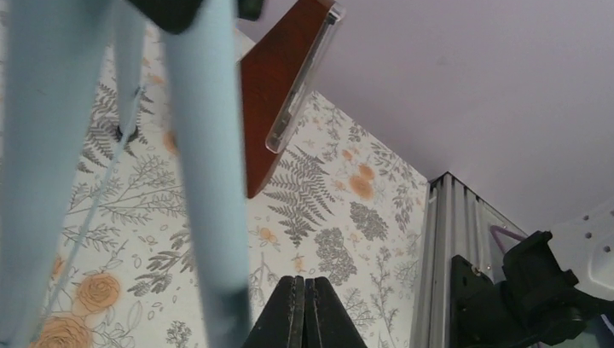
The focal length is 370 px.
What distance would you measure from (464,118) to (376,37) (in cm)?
20.6

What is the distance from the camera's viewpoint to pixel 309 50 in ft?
1.001

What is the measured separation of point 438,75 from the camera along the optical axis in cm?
61.4

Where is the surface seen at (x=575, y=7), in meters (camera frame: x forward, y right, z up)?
(0.512, 0.374, 0.233)

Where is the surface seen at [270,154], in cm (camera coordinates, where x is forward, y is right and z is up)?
(35.9, -3.5, 1.9)

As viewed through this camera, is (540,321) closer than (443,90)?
Yes

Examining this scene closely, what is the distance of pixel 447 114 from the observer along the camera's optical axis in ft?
2.116

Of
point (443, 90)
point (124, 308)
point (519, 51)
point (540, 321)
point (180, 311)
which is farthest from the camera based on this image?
point (443, 90)

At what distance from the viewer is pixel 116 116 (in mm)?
362

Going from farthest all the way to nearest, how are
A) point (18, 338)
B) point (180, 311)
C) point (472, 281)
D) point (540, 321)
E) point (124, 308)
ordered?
1. point (472, 281)
2. point (540, 321)
3. point (180, 311)
4. point (124, 308)
5. point (18, 338)

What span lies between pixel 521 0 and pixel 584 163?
11.58 inches

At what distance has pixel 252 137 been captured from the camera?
351mm

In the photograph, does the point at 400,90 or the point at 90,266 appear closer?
the point at 90,266

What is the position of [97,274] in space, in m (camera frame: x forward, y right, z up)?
(0.266, -0.153, -0.073)

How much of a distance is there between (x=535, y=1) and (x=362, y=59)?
262 millimetres

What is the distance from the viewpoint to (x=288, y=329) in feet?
0.219

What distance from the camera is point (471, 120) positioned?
63.9 cm

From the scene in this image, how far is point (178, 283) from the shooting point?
295 millimetres

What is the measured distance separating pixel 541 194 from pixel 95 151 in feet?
2.328

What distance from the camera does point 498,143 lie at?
2.121 ft

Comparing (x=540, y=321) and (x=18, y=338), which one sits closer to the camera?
(x=18, y=338)

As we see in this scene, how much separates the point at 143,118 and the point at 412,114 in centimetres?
46.0

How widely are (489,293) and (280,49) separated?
13.95 inches
